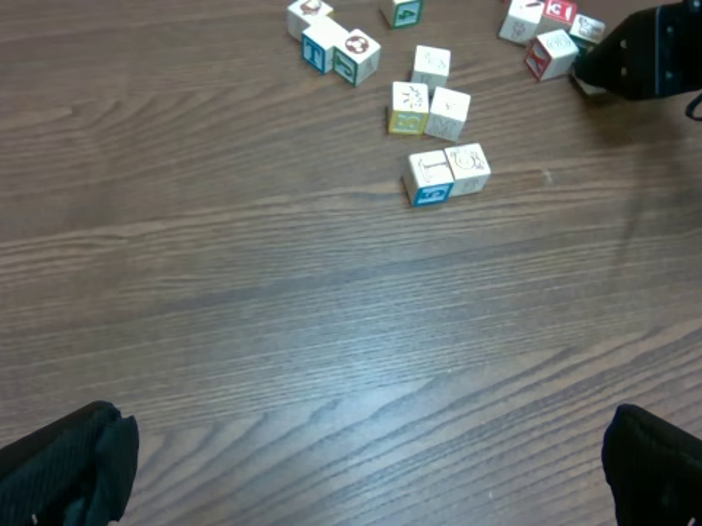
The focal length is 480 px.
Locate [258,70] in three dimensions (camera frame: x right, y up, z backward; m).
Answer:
(-0.085, 0.175, -0.433)

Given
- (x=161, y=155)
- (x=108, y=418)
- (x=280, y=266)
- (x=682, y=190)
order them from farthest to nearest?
(x=682, y=190) > (x=161, y=155) > (x=280, y=266) > (x=108, y=418)

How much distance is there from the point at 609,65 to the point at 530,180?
0.12 meters

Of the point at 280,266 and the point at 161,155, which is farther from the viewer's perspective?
the point at 161,155

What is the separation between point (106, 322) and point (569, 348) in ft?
1.10

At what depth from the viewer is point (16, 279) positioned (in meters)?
0.34

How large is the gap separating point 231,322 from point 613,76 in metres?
0.38

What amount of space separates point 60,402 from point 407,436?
9.08 inches

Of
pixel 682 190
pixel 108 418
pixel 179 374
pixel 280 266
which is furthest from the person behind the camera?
pixel 682 190

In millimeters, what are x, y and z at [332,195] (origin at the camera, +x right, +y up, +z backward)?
(-15, 55, -387)

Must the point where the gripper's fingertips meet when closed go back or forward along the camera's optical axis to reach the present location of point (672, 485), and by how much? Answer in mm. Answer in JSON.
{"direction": "back", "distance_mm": 20}

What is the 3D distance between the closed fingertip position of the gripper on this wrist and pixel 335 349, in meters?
0.24

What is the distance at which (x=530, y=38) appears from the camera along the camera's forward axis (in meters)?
0.46

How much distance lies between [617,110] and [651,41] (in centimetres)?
10.2

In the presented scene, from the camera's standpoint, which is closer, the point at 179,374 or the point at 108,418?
the point at 108,418

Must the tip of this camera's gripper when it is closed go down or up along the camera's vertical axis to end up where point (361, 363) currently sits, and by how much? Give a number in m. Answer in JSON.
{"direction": "down", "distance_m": 0.037}

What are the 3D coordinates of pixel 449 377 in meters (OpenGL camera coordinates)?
(0.070, -0.082, -0.337)

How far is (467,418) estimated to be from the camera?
326 millimetres

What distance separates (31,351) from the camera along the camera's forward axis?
32.2 centimetres

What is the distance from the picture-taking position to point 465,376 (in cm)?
33.8

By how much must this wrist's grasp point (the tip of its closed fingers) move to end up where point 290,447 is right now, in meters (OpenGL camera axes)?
(-0.039, -0.087, -0.216)

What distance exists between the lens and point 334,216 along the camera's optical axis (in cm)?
37.9

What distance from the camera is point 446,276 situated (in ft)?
1.20

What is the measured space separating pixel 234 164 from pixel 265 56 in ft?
0.40

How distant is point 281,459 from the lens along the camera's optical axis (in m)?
0.31

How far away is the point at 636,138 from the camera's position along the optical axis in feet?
1.43

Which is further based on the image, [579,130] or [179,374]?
[579,130]
